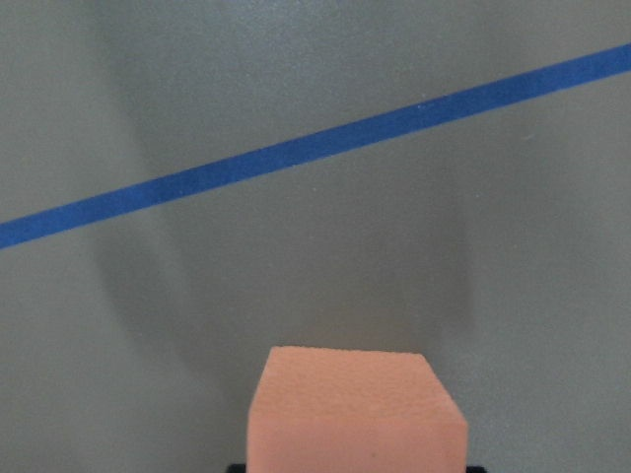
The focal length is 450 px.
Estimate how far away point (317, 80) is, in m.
0.178
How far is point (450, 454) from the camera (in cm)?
11.8
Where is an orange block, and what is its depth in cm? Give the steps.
Location: (333, 411)
Edges: (249, 409), (458, 409)
Apparent span = 458 - 249 = 209 px
Actual span ≈ 5.8 cm
Depth = focal length * actual span / apparent span = 450 * 5.8 / 209 = 12.5 cm
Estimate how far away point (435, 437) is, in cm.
11.8
